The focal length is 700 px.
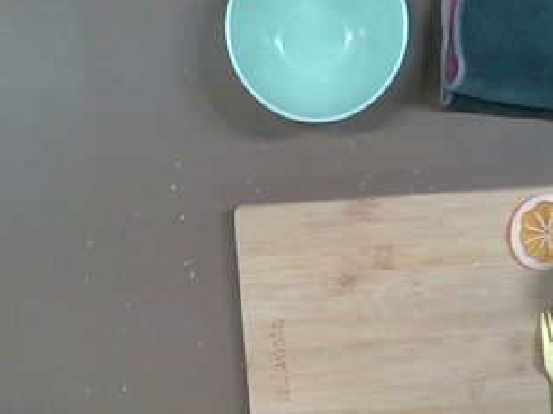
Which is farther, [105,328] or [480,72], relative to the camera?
[105,328]

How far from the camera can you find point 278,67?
509 millimetres

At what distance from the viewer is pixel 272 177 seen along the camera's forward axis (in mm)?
536

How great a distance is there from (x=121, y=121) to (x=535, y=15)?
309 mm

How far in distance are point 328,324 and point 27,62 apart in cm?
29.7

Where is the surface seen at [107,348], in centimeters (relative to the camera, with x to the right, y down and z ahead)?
(-13.5, 11.3, 54.9)

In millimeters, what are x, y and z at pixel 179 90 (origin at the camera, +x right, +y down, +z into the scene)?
(-72, -84, 530)

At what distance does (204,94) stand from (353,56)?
0.11m

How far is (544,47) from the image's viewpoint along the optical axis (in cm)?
50.6

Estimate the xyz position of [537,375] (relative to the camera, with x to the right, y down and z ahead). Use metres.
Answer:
(0.208, 0.134, 0.539)

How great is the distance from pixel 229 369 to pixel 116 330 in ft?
0.31

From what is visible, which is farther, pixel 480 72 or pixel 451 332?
pixel 451 332

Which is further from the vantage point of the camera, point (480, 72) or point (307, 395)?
point (307, 395)

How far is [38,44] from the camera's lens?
1.730 feet

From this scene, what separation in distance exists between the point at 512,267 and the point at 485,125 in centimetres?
11.0

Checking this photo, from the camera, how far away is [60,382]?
0.55 m

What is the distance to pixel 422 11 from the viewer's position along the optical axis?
20.67 inches

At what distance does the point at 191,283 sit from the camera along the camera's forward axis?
1.785 feet

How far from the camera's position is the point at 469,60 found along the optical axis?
494mm

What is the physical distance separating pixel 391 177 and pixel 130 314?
0.23 meters

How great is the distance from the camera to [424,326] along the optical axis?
0.53 m
